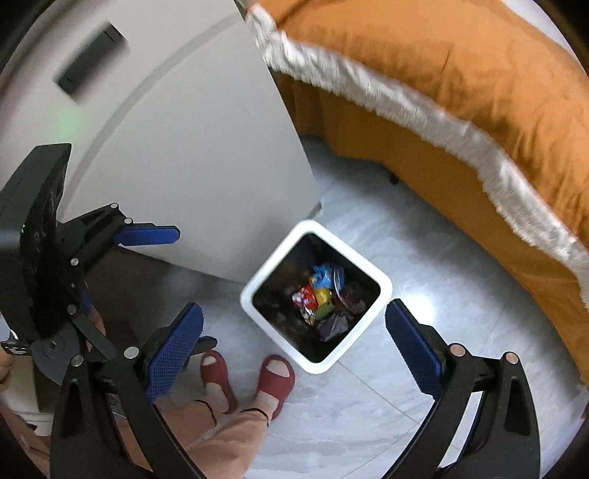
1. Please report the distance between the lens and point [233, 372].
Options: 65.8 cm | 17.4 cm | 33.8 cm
65.8 cm
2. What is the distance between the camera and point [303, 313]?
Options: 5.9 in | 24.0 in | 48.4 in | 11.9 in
24.0 in
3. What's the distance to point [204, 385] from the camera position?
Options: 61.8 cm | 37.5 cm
61.8 cm
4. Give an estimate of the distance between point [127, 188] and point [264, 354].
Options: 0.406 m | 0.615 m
0.615 m
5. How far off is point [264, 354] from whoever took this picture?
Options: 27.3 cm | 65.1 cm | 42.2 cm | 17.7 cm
65.1 cm
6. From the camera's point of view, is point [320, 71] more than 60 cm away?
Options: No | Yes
No
